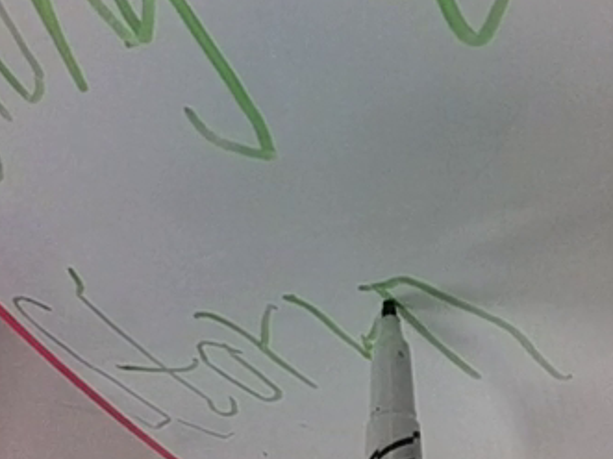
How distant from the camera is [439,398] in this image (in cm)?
17.3

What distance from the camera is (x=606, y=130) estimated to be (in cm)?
9.8

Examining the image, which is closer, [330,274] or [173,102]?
[173,102]

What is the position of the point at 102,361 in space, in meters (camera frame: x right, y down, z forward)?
(-0.073, 0.047, 0.216)

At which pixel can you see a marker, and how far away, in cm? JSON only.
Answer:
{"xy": [391, 434], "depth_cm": 10.9}

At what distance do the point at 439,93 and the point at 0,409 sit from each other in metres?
0.504

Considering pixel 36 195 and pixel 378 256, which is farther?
pixel 36 195

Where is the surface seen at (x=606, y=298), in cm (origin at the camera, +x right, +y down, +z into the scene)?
(6.4, 1.6, 12.7)

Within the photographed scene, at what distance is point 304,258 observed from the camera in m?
0.144

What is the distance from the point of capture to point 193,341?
0.612 ft

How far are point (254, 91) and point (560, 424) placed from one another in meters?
0.128

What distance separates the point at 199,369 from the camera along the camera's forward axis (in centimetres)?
19.8

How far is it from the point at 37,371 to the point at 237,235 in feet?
1.311

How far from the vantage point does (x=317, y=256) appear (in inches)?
5.63

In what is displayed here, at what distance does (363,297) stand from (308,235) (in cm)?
2.2

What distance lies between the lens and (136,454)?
0.380 meters

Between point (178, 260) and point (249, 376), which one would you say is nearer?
point (178, 260)

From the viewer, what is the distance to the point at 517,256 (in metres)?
0.126
